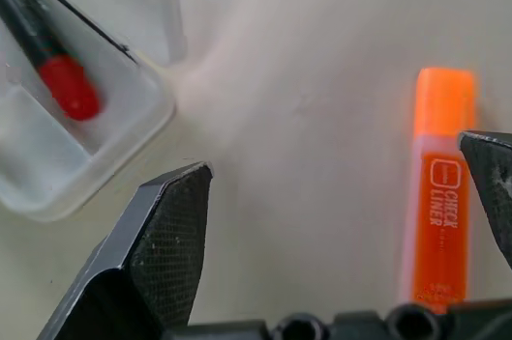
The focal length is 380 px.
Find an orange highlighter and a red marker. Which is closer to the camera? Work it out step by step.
Orange highlighter: pixel (436, 240), depth ~ 14.5 cm
Red marker: pixel (64, 76), depth ~ 17.9 cm
Comparison: 14.5 < 17.9
Closer to the camera: orange highlighter
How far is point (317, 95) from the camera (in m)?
0.191
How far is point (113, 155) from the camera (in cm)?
17.6
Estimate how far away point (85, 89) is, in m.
0.181
